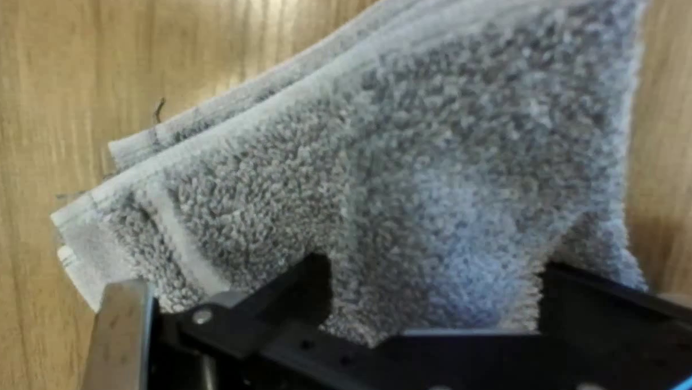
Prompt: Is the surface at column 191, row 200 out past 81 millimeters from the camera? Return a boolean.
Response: True

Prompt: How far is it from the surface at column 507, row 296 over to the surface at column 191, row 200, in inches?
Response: About 4 inches apart.

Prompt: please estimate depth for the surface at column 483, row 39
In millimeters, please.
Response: Maybe 110 millimeters.

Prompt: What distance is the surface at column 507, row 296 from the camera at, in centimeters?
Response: The camera is 13 centimeters from the surface at column 507, row 296.

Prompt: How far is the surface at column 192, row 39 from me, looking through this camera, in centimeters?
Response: I'd estimate 13 centimeters.

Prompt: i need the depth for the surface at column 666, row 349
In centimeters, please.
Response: That's 8 centimeters.

